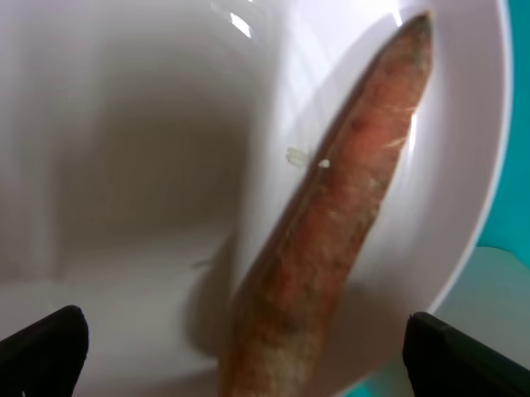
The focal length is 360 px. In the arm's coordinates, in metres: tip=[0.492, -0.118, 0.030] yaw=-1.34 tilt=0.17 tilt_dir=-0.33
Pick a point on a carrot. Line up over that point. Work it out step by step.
Carrot: at (288, 293)
Going straight down, the gripper lands at: (241, 302)
Error right in the image ~ 0.013 m
Error up in the image ~ 0.006 m
Image right, in the arm's axes = (cos(yaw), sin(yaw)) = (cos(-1.34), sin(-1.34)) = (0.229, -0.973)
Image up, in the arm's axes = (-sin(yaw), cos(yaw)) = (0.973, 0.229)
Move = error right * image right + error up * image up = 0.013 * (0.229, -0.973) + 0.006 * (0.973, 0.229) = (0.009, -0.011) m
Target = tip + move = (0.492, -0.118) + (0.009, -0.011) = (0.501, -0.129) m
Length of the move = sqrt(0.009**2 + (-0.011)**2) = 0.014 m
Lined up before moving (within 0.02 m)? 0.014 < 0.02, so yes
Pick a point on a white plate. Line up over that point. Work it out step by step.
White plate: at (93, 114)
Going straight down, the gripper lands at: (241, 302)
Error right in the image ~ -0.040 m
Error up in the image ~ 0.053 m
Image right, in the arm's axes = (cos(yaw), sin(yaw)) = (cos(-1.34), sin(-1.34)) = (0.229, -0.973)
Image up, in the arm's axes = (-sin(yaw), cos(yaw)) = (0.973, 0.229)
Move = error right * image right + error up * image up = -0.040 * (0.229, -0.973) + 0.053 * (0.973, 0.229) = (0.042, 0.051) m
Target = tip + move = (0.492, -0.118) + (0.042, 0.051) = (0.534, -0.067) m
Length of the move = sqrt(0.042**2 + 0.051**2) = 0.066 m
Lined up before moving (within 0.02 m)? 0.066 >= 0.02, so no
